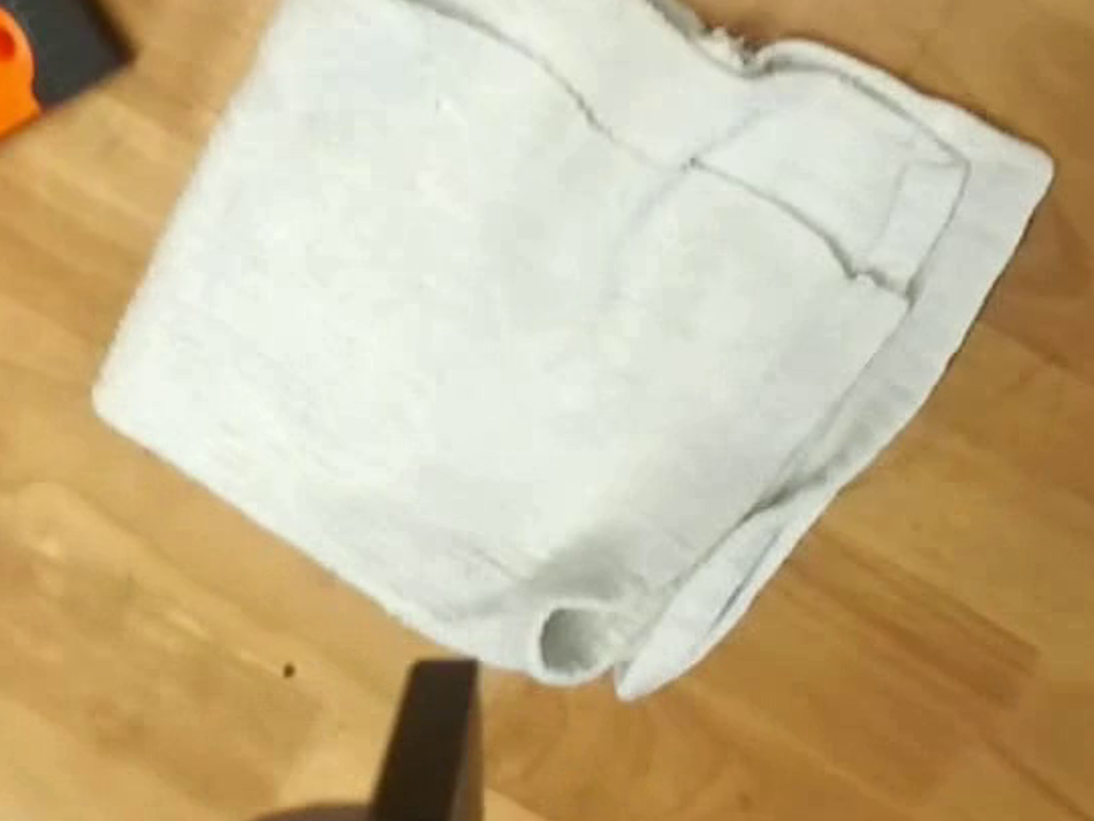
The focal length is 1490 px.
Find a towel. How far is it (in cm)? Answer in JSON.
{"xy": [584, 252], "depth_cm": 41.2}
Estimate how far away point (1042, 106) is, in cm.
37.9
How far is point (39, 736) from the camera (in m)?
0.55
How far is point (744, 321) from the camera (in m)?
0.41
